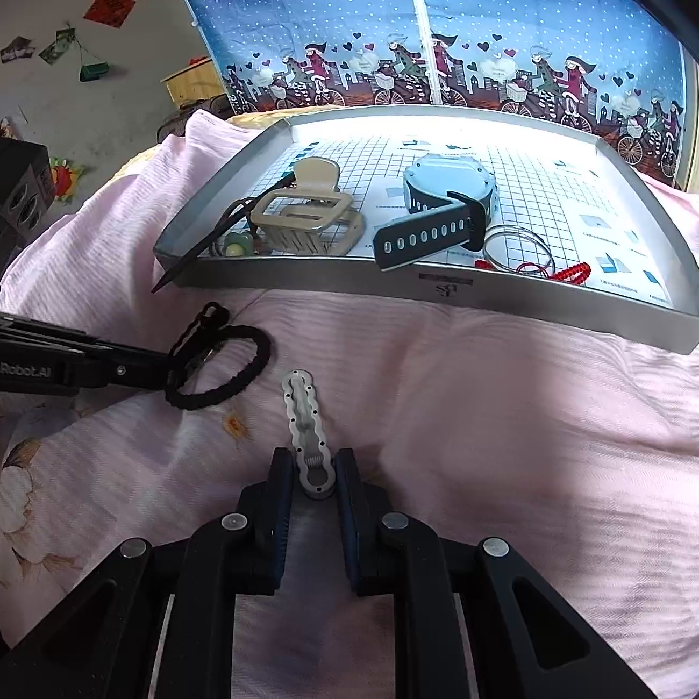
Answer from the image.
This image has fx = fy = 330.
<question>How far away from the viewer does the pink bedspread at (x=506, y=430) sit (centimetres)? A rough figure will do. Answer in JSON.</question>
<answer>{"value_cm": 10}</answer>
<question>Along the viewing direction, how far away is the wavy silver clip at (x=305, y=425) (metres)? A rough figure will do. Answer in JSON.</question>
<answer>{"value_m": 0.12}</answer>
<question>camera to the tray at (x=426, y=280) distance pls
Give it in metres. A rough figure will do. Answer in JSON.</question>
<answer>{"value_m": 0.13}</answer>
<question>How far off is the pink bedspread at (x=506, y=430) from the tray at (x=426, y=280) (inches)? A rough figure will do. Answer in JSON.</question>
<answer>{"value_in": 3}</answer>
